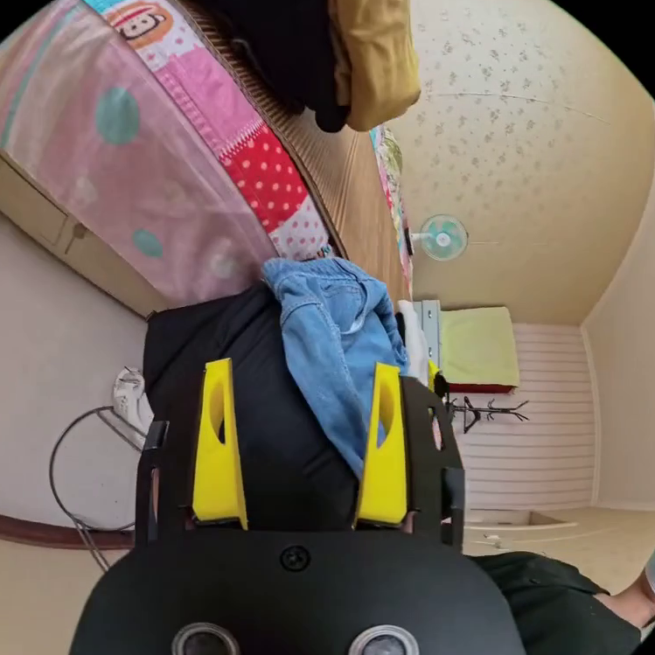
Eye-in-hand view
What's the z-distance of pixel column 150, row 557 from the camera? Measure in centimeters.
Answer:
3.1 cm.
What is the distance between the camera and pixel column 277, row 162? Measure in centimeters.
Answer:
25.1 cm.
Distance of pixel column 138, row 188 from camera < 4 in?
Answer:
No.
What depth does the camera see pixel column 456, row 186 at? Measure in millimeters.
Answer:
1538 mm.
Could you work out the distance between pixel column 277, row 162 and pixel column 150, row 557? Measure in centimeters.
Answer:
33.0 cm.
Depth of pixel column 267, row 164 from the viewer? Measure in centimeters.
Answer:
24.3 cm.
